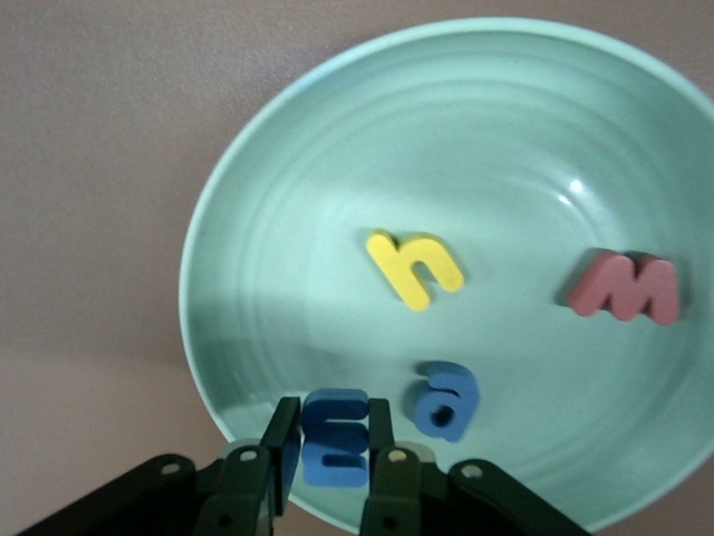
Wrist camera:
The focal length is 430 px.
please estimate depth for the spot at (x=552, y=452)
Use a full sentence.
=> The estimated depth of the spot at (x=552, y=452) from the camera is 184 mm.
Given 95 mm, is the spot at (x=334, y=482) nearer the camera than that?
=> No
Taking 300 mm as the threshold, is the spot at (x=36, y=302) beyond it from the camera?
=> No
